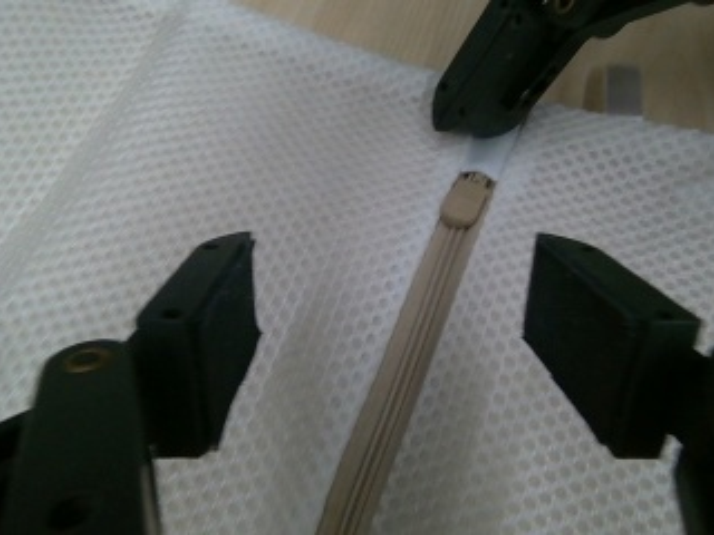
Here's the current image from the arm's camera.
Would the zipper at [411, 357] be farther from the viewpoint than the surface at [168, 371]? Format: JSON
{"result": true}
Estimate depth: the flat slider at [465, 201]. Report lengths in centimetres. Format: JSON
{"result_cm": 14.9}
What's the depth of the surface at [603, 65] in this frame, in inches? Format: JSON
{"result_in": 6.8}
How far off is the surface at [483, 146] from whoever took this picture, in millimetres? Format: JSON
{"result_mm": 157}
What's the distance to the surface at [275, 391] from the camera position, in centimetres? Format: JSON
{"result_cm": 12.5}
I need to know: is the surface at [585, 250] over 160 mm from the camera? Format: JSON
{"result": false}
